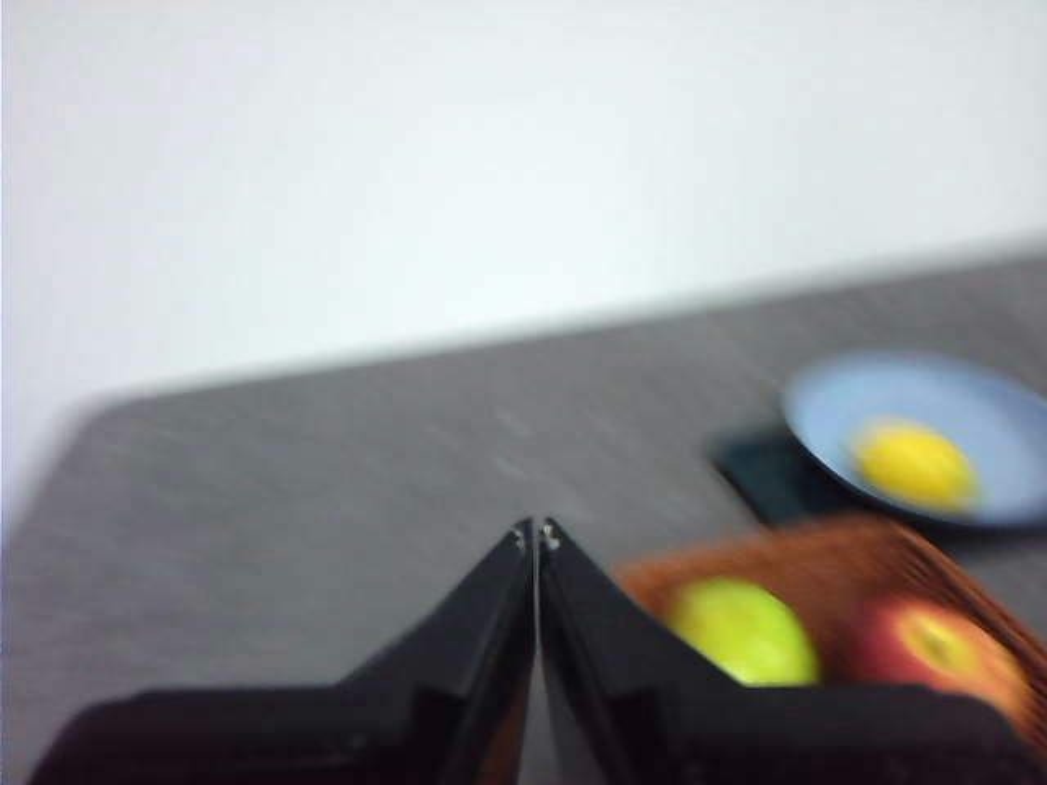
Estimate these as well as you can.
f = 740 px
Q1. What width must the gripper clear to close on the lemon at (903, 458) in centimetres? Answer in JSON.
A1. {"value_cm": 5.4}

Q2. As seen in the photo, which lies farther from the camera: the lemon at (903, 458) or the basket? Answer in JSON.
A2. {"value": "lemon"}

